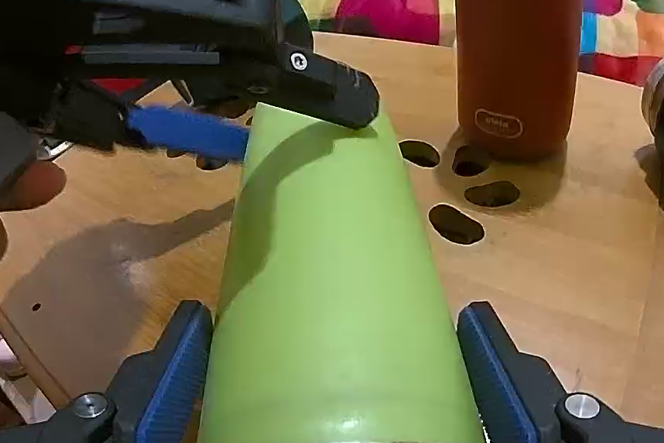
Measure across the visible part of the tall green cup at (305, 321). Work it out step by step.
Physical span ≈ 5.5 cm
Edge pixels: (218, 316), (454, 331)
Span in pixels = √((454 - 218)² + (331 - 316)²) = 236 px
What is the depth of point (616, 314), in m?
0.149
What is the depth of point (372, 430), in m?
0.075
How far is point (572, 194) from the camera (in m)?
0.201
